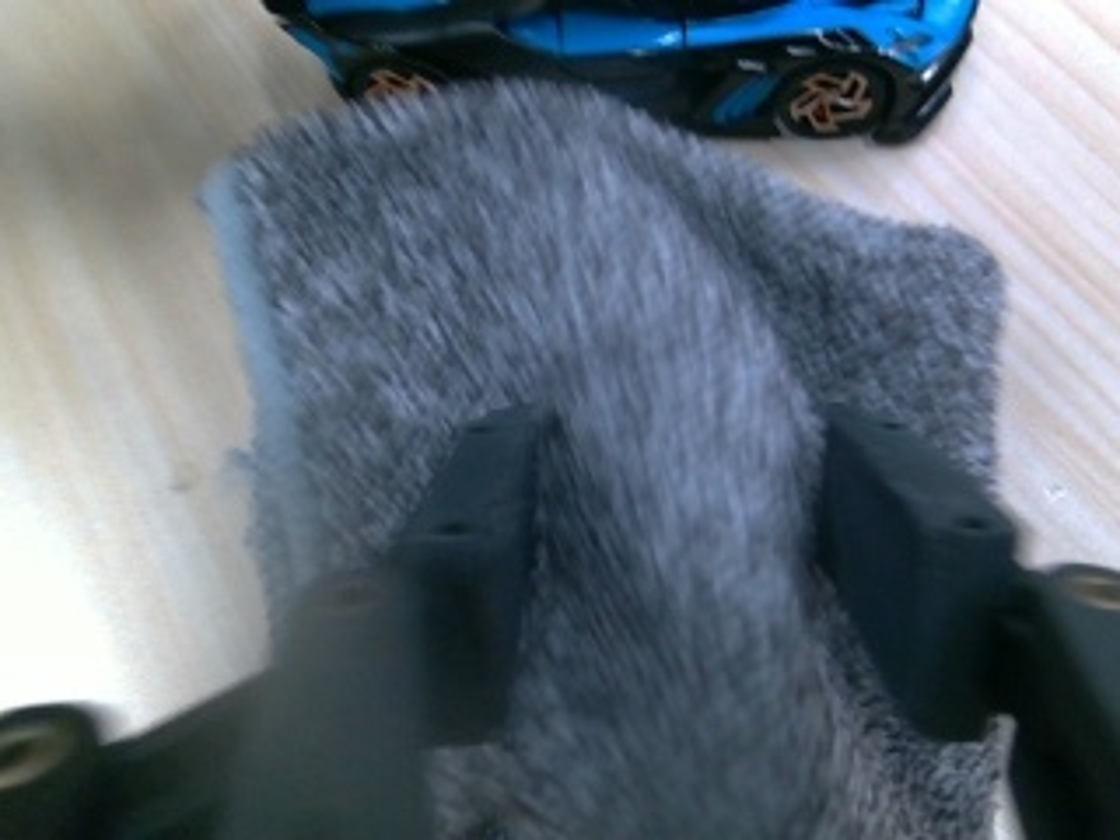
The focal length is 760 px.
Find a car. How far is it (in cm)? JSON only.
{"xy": [659, 47], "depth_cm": 14.9}
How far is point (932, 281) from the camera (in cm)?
9.8
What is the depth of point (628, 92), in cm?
15.8
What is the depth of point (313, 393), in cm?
9.5
